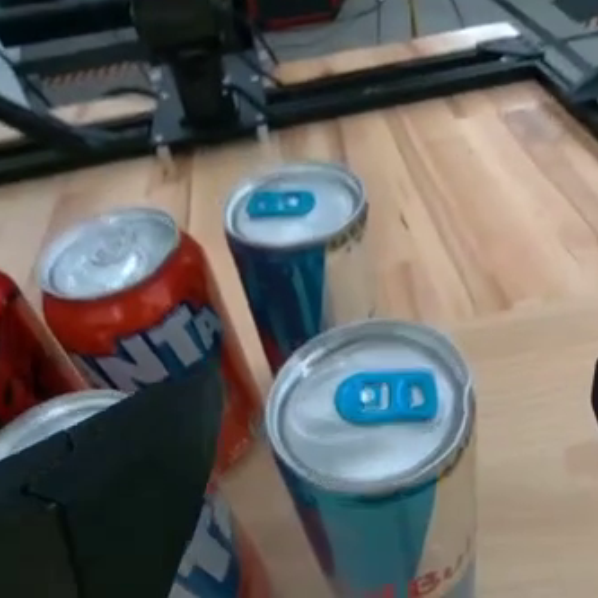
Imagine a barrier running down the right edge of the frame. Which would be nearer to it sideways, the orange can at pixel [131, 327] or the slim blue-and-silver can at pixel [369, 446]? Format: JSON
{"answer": "the slim blue-and-silver can"}

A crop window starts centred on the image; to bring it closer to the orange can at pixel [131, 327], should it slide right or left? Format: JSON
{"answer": "left"}

